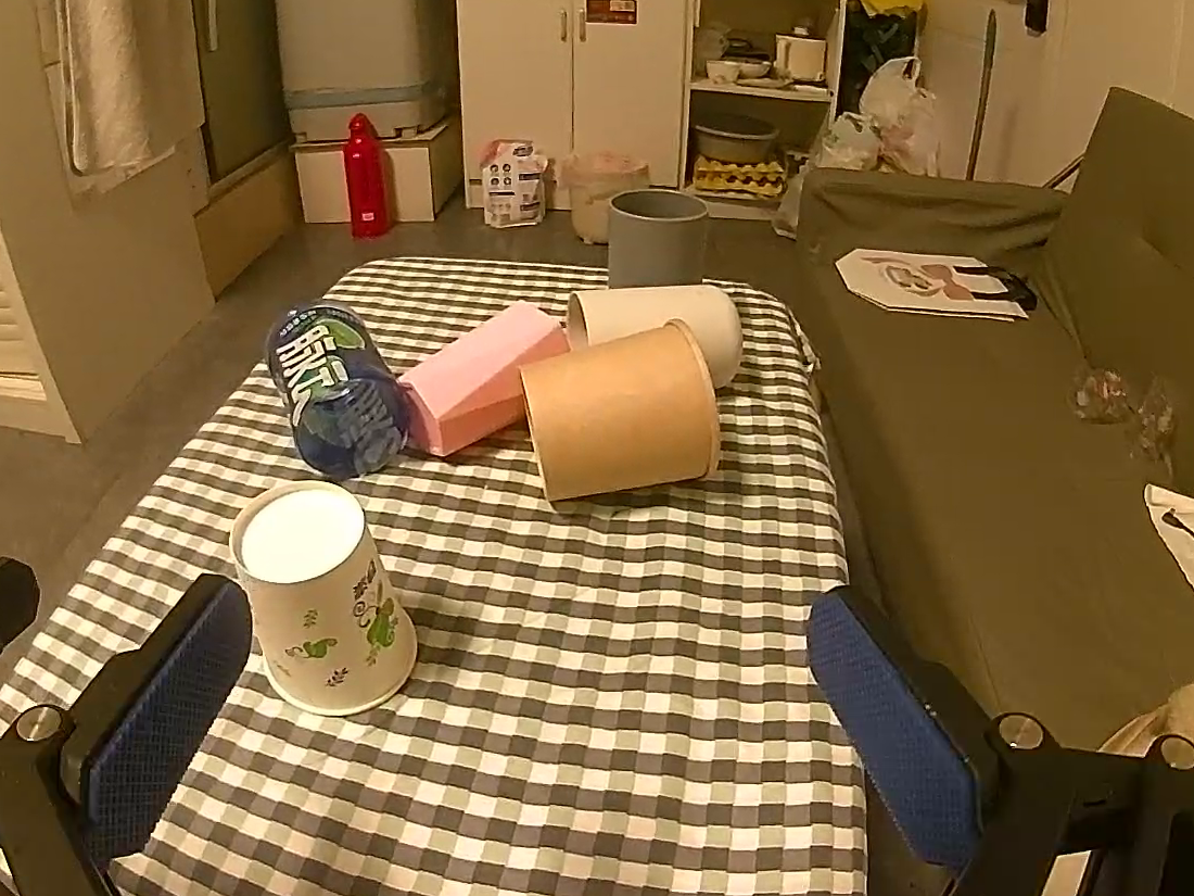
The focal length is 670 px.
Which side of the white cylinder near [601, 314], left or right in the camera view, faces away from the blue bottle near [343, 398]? Right
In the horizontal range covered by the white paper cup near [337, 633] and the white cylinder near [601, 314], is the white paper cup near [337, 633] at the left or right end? Left
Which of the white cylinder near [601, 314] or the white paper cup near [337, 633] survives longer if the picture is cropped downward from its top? The white paper cup
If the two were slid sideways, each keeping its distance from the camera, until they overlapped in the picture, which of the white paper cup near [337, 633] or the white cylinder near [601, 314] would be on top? The white paper cup
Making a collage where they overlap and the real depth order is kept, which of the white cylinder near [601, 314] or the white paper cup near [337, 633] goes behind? The white cylinder
